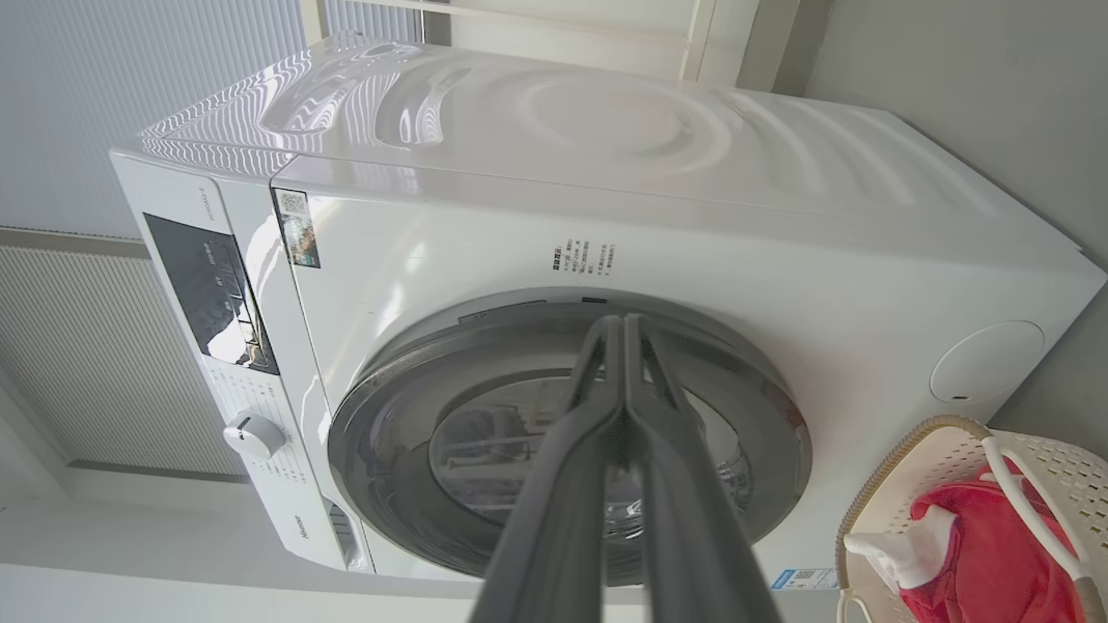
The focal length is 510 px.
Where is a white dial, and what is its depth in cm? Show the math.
Position in the image: (255, 437)
Edge pixels: (230, 421), (276, 451)
Size in the image = √((276 − 230)² + (451 − 421)²) = 55 px
True size ≈ 5.1 cm
Depth = focal length × true size / size in the image = 510 × 5.1 / 55 = 47.3 cm
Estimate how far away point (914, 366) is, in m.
0.468
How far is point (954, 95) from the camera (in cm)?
64.9
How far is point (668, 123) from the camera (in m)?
0.583
